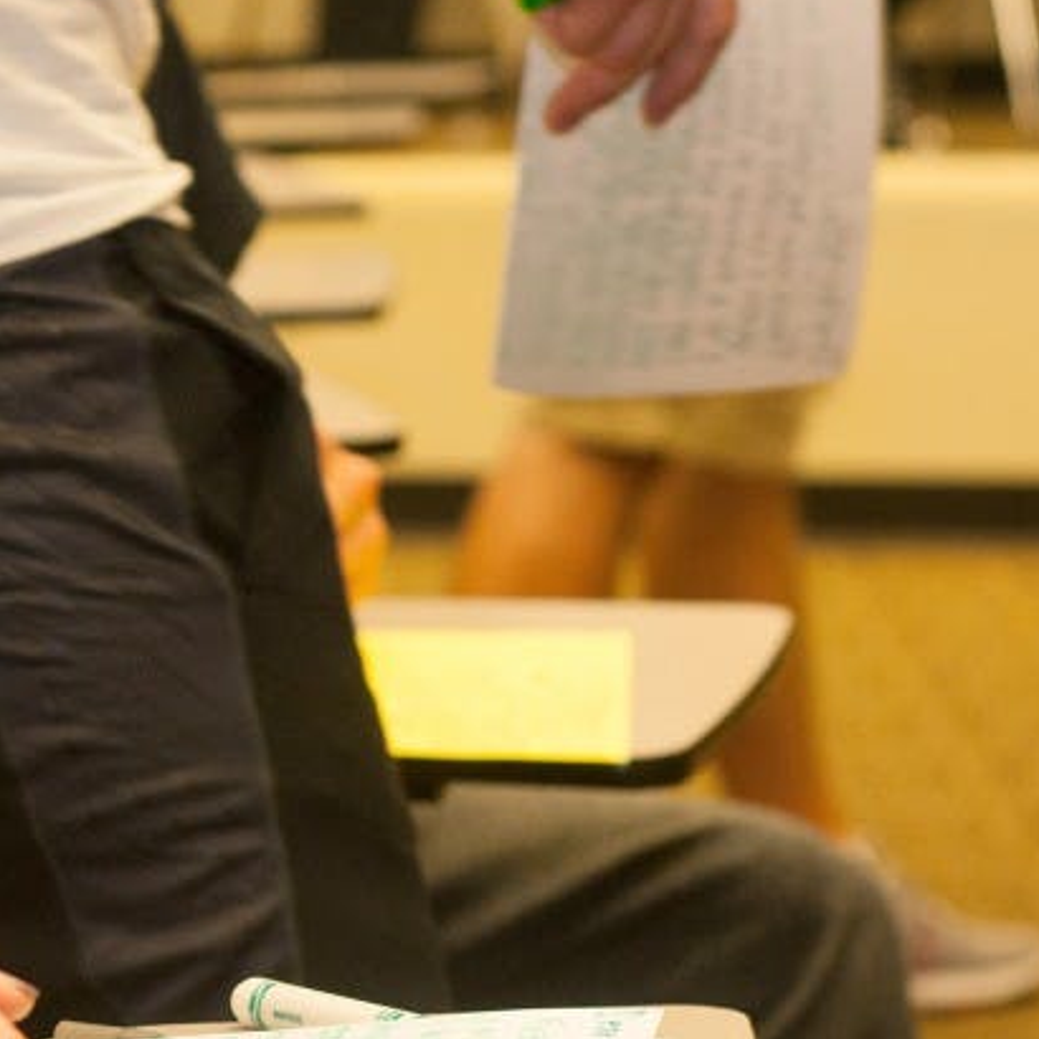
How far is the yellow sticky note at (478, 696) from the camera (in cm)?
312.9
